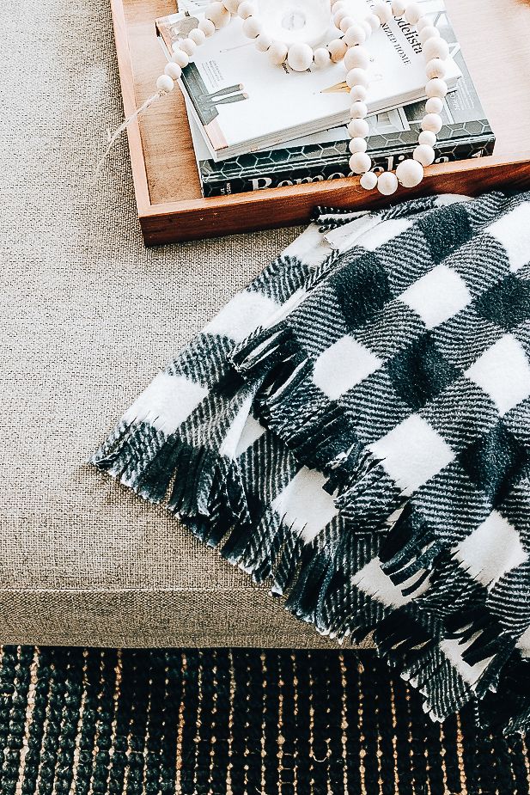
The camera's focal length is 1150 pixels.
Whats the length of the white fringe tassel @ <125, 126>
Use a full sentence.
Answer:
The estimate for the length of the white fringe tassel @ <125, 126> is 9.1 centimeters.
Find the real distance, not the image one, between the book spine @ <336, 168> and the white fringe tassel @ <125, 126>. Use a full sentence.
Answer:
Measured in 3D, the distance from the book spine @ <336, 168> to the white fringe tassel @ <125, 126> is 19.0 centimeters.
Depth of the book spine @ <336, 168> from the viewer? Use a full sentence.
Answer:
The range from the camera to the book spine @ <336, 168> is 96.8 centimeters.
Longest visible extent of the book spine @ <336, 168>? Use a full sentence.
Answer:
The object referred to as the book spine @ <336, 168> is roughly 24.7 centimeters long.
